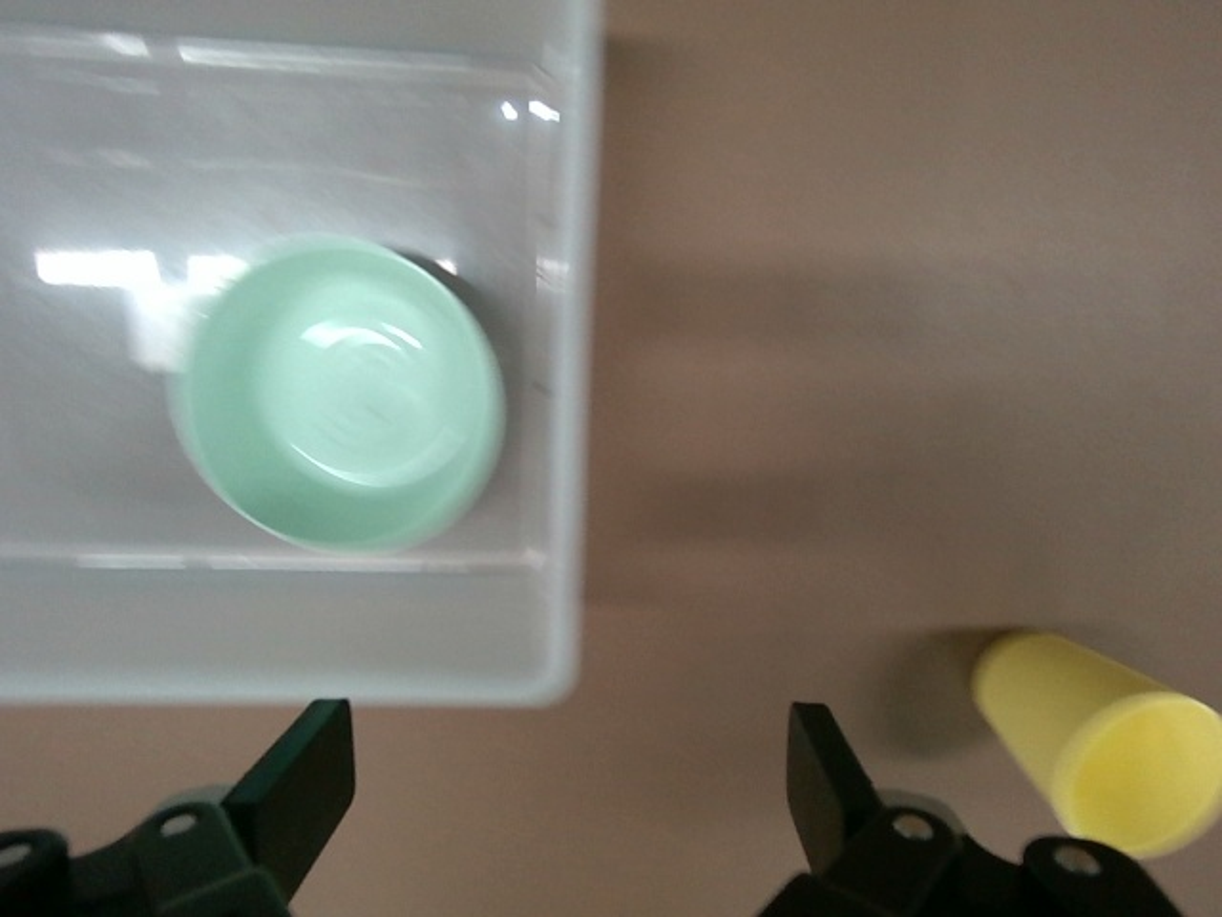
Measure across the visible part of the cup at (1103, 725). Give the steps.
Real size ~ 7.2 cm
Edges: (1059, 819), (1130, 669)
Size in the image = sqrt((1130 - 1059)**2 + (819 - 669)**2) = 166 px
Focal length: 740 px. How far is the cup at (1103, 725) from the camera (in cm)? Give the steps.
Distance = focal length * real size / size in the image = 740 * 7.2 / 166 = 32.1 cm
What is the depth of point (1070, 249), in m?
0.334
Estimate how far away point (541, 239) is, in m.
0.316
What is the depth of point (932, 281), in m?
0.332
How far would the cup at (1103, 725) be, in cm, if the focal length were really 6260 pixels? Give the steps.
Distance = focal length * real size / size in the image = 6260 * 7.2 / 166 = 271.5 cm
